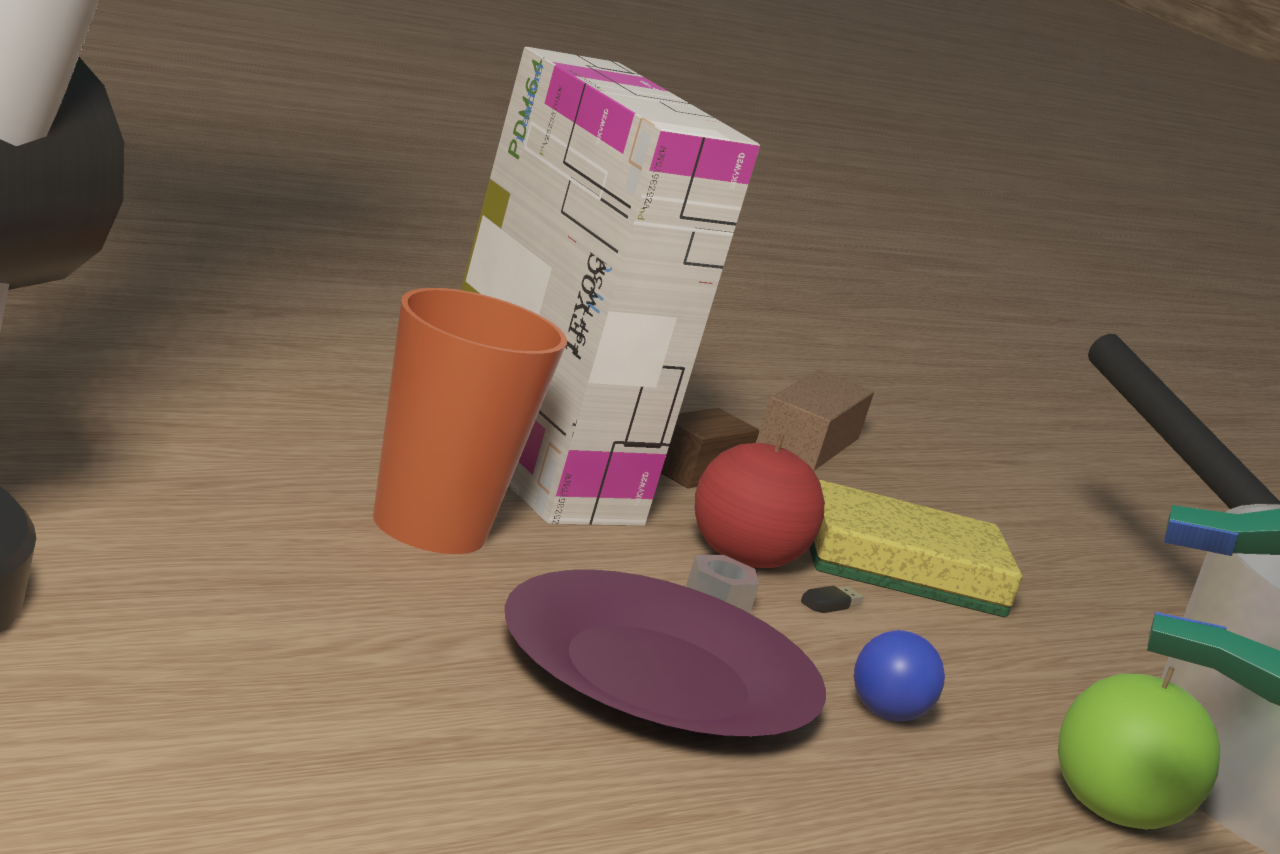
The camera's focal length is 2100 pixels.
Need depth of the point at (567, 581) from the camera. Reply in plain English.
The scene depth at the point at (567, 581) is 100.4 cm.
From this vantage point, how far off is the plate at (665, 653)? Reply in plain English.
The plate at (665, 653) has a depth from the camera of 98.6 cm.
Which is nearer in depth, the ball at (899, 675) or the sponge at (915, 550)? Reply in plain English.
Looking at the ball at (899, 675) and the sponge at (915, 550), what sits nearer the lens is the ball.
Compute the depth of the cup at (459, 414) in camera coordinates. Reply in plain English.
From where the picture was taken, the cup at (459, 414) is about 99.7 cm away.
I want to know how far the point at (664, 426) is from the camera. Reply in plain English.
The range from the camera to the point at (664, 426) is 111.5 cm.
At what distance from the camera does the point at (842, 605) appear? Reply in plain English.
Relative to the camera, the point at (842, 605) sits at a depth of 110.1 cm.
